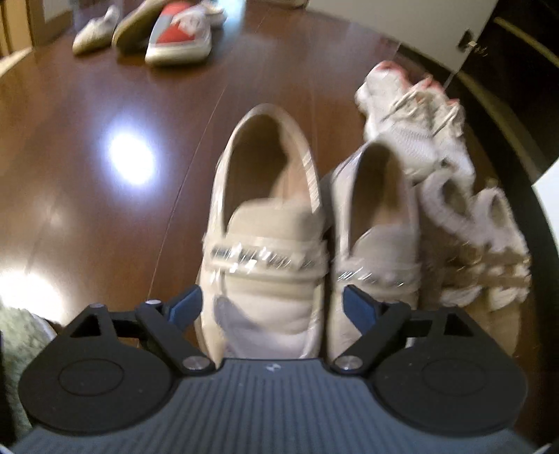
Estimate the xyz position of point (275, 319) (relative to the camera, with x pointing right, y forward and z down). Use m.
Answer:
(0.002, 0.160, 0.062)

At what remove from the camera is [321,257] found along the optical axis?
172mm

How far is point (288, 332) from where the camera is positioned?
16.0 centimetres

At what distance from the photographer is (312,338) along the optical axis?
162 millimetres

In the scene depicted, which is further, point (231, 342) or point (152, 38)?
point (152, 38)

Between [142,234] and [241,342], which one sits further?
[142,234]

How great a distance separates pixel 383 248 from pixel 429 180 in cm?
12.2

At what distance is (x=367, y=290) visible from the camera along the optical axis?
167mm

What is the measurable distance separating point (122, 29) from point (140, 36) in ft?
0.173

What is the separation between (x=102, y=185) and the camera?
23.6cm

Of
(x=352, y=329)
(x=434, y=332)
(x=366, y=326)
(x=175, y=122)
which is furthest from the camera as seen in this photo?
(x=175, y=122)

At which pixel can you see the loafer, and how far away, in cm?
(265, 245), 16.3 cm

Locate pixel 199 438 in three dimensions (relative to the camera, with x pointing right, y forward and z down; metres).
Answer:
(-0.013, 0.032, 0.038)

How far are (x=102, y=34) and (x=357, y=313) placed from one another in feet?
2.280

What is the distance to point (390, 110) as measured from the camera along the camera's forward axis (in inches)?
12.67

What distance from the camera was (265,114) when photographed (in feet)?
0.661

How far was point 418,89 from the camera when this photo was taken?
1.012 feet

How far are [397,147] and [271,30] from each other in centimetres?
53.4
